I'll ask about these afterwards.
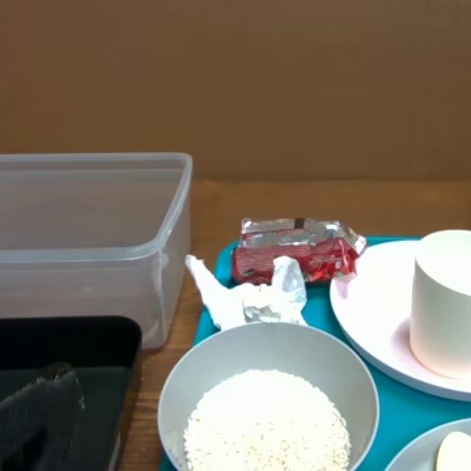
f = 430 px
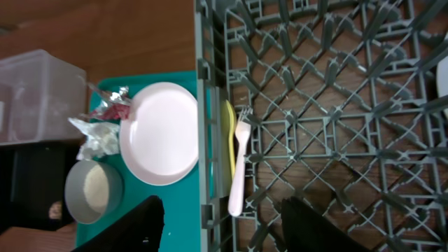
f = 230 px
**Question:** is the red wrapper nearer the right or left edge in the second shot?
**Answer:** left

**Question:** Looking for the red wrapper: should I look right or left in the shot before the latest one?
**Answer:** right

